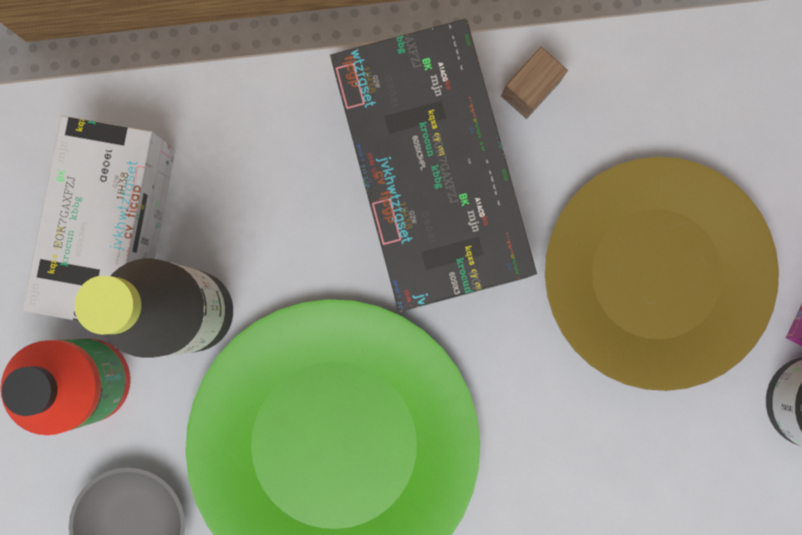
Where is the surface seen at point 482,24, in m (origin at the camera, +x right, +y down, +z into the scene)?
(0.112, -0.332, 1.434)

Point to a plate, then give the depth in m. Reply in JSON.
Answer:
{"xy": [662, 273], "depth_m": 0.765}

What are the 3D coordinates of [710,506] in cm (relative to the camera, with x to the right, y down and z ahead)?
(22.5, 17.4, 76.0)

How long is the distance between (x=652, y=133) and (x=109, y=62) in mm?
898

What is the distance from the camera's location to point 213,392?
749 millimetres

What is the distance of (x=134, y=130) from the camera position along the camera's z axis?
699 mm

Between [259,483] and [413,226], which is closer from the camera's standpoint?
[413,226]

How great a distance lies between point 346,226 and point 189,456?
0.200 metres

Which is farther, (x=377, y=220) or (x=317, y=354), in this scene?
(x=317, y=354)

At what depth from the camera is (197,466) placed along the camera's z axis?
29.35 inches

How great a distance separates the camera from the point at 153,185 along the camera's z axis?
2.388 feet

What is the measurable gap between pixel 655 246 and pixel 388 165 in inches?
8.28

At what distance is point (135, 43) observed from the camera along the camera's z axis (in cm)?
143.2

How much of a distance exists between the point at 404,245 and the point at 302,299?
0.107 metres

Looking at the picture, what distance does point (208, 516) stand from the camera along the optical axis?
0.743m

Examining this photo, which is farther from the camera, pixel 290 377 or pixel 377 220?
pixel 290 377

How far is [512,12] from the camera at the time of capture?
1.435 meters

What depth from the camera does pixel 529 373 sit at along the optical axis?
0.765m
